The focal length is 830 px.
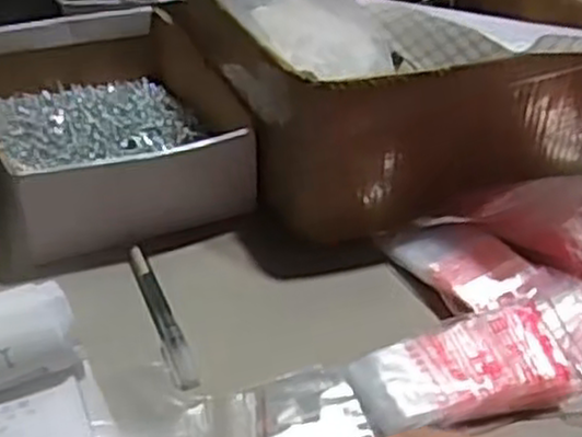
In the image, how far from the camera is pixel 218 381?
46.2 cm

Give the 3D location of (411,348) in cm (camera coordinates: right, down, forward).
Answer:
(6.6, 7.1, 45.4)

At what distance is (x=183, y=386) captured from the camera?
1.504 feet

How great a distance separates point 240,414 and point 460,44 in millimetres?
341

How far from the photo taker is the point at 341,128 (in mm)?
515

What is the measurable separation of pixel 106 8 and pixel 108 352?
394 millimetres

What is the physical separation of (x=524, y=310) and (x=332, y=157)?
15.3 centimetres

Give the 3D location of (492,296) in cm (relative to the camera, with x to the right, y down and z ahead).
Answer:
(11.8, 4.6, 48.3)

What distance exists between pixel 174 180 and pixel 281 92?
0.098 m

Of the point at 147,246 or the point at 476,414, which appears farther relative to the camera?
the point at 147,246

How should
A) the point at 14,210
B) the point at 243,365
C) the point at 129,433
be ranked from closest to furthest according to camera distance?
the point at 129,433
the point at 243,365
the point at 14,210

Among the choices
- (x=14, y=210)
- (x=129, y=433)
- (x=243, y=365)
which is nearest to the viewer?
(x=129, y=433)

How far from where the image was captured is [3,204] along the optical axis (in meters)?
0.536

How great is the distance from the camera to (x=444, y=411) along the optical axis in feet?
1.370

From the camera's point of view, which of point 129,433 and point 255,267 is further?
point 255,267

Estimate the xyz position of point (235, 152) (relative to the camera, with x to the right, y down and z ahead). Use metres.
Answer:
(-0.037, -0.044, 0.569)

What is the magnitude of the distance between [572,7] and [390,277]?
0.268 m

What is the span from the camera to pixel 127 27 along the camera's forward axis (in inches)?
29.06

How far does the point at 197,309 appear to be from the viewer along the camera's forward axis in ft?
1.655

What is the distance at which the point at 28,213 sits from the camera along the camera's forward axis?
53.8cm

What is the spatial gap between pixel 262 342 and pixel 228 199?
0.122 metres

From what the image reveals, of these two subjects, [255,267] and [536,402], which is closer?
[536,402]

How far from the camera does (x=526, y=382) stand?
431mm
